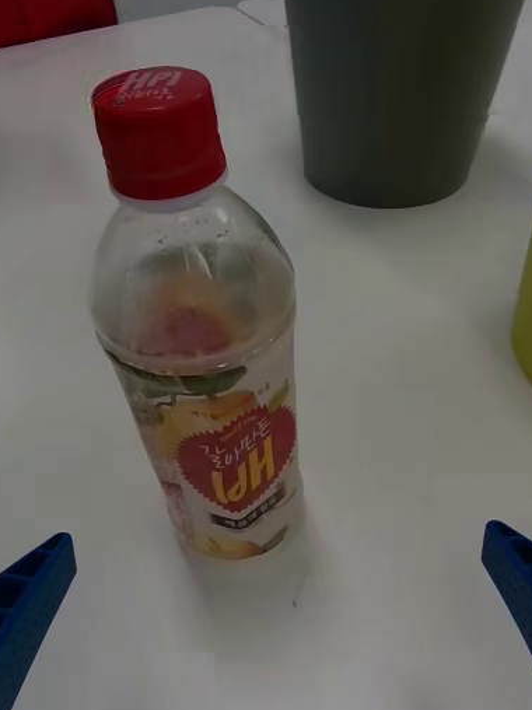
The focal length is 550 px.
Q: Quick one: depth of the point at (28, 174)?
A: The depth is 557 millimetres.
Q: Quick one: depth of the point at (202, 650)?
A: The depth is 236 millimetres.
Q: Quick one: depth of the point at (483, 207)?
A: The depth is 475 millimetres.
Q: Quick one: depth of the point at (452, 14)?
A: The depth is 366 millimetres.
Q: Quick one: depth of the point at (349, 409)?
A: The depth is 329 millimetres.
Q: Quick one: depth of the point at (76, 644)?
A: The depth is 239 millimetres.
